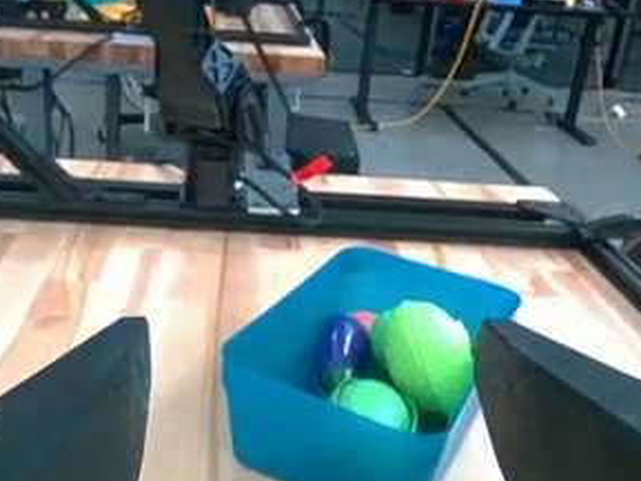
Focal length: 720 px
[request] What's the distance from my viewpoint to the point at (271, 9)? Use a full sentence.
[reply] From where the picture was taken, the point at (271, 9) is about 85.2 inches away.
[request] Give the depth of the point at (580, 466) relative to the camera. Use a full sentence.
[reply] The z-distance from the camera to the point at (580, 466) is 3.3 inches.
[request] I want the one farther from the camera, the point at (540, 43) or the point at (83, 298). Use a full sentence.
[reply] Of the point at (540, 43) and the point at (83, 298), the one sitting further away is the point at (540, 43).
